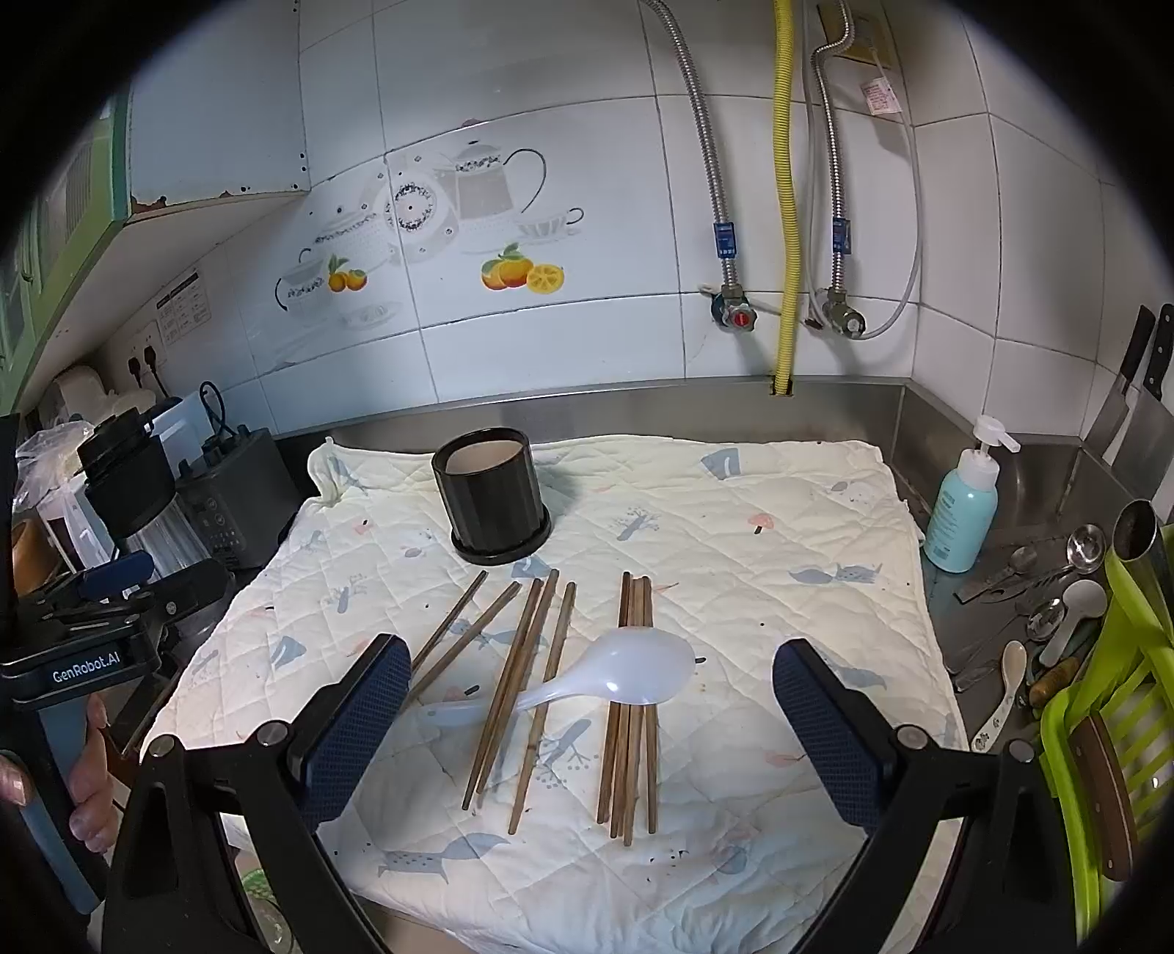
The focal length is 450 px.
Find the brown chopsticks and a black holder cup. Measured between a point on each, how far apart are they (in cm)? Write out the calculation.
Brown chopsticks: pixel (555, 651), depth ≈ 36.2 cm
Black holder cup: pixel (489, 496), depth ≈ 42.7 cm
Offset across the image ≈ 14.7 cm
Depth offset = 42.7 − 36.2 = 6.5 cm
Straight-line distance = √(offset across the image² + depth offset²) = √(14.7² + 6.5²) = 16.1 cm
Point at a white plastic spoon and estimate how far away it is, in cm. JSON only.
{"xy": [608, 676], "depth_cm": 33.2}
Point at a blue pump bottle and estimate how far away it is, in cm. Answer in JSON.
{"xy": [960, 514], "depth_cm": 33.0}
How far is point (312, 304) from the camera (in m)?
0.51
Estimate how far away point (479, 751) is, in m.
0.28
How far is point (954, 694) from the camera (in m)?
0.26
